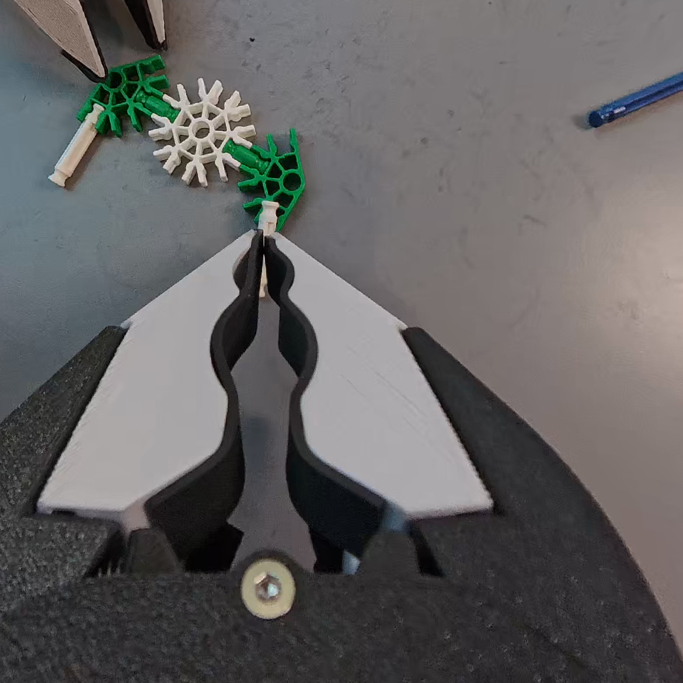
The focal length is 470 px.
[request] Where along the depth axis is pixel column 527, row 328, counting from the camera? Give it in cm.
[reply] 17.4
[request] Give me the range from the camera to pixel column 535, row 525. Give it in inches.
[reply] 2.8
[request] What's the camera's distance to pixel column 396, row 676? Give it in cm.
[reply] 5.1
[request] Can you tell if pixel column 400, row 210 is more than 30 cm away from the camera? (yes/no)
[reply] no
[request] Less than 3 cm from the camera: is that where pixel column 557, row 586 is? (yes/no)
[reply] no
